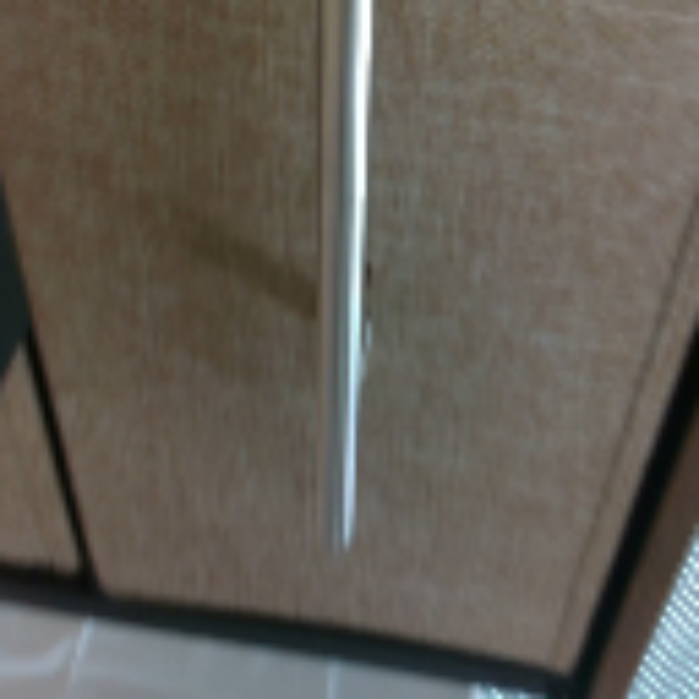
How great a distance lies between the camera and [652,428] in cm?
21.3

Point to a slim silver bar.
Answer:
[341,275]

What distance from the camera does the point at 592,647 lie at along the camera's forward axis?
0.268 metres

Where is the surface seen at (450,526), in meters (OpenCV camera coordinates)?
(0.036, 0.049, 0.246)

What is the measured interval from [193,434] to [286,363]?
43 mm

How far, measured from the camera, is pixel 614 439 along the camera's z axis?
21.7 cm

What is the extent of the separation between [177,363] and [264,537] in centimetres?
6.8

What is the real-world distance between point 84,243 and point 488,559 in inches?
6.37

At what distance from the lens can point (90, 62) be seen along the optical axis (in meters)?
0.174

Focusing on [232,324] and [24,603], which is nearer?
[232,324]

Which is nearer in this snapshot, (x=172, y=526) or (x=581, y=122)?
(x=581, y=122)

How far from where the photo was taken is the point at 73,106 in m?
0.180

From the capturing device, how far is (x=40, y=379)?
230 mm

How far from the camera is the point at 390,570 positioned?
0.261 meters

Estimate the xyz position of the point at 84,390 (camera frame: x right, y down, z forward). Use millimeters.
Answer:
(-90, 11, 229)

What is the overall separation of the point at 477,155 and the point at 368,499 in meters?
0.106

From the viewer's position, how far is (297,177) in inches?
7.21
